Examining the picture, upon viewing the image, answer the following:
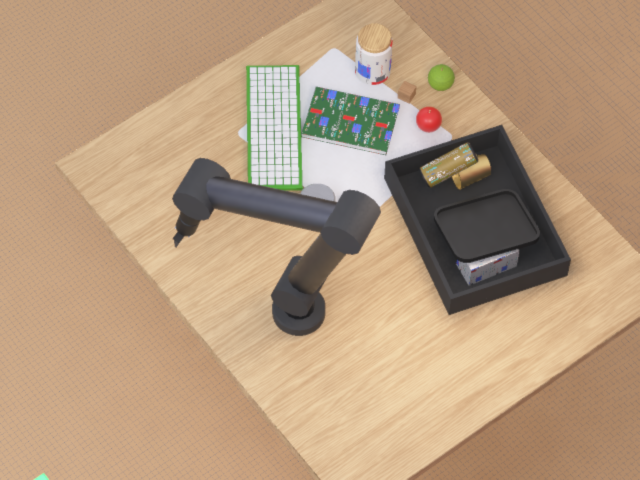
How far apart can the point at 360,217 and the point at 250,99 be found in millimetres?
863

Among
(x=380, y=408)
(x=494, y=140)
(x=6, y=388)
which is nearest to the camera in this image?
(x=380, y=408)

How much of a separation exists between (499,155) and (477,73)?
96.9cm

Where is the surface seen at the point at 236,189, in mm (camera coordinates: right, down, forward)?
(-180, -109, 4919)

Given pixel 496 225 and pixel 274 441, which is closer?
pixel 496 225

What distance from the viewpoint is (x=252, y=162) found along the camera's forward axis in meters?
5.447

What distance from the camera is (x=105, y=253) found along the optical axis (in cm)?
609.3

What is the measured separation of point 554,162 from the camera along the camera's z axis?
6266 millimetres

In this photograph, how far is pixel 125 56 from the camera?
6428 mm

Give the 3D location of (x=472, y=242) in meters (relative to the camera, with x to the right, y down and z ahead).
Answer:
(0.351, 0.006, 5.261)

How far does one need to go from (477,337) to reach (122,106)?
1.553 meters

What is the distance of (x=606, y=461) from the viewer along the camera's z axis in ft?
19.022

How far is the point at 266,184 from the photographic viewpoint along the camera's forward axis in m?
5.417

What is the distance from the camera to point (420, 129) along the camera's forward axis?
216.56 inches

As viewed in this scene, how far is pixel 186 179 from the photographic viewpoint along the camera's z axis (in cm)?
496.8

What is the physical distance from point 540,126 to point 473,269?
118.4 cm

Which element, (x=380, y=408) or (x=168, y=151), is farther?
(x=168, y=151)
